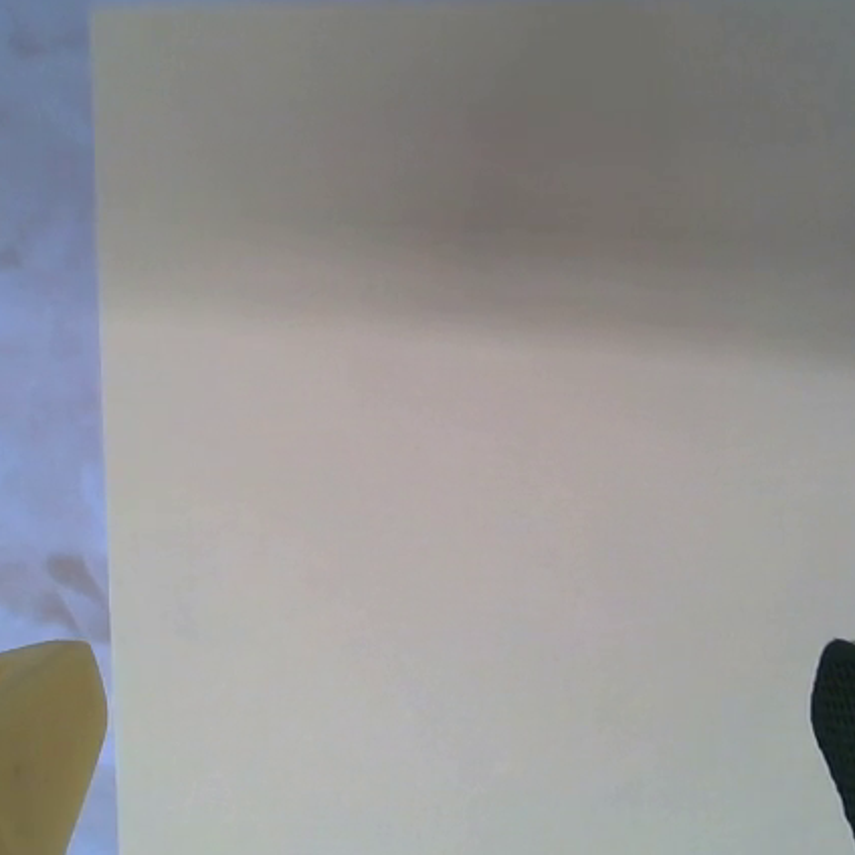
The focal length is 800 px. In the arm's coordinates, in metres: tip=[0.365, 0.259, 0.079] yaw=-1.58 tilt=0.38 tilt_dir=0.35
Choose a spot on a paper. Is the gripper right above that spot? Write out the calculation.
Paper: at (581, 358)
Going straight down, the gripper lands at: (512, 518)
Error right in the picture ≈ 0.014 m
Error up in the picture ≈ 0.033 m
Picture right, in the arm's axes = (cos(yaw), sin(yaw)) = (cos(-1.58), sin(-1.58)) = (-0.009, -1.000)
Picture up, in the arm's axes = (-sin(yaw), cos(yaw)) = (1.000, -0.009)
Move = error right × picture right + error up × picture up = 0.014 × (-0.009, -1.000) + 0.033 × (1.000, -0.009) = (0.033, -0.014) m
Target = tip + move = (0.365, 0.259) + (0.033, -0.014) = (0.398, 0.245) m
Length of the move = √(0.033² + (-0.014)²) = 0.036 m
Lined up (within 0.02 m)? 0.036 ≥ 0.02, so no
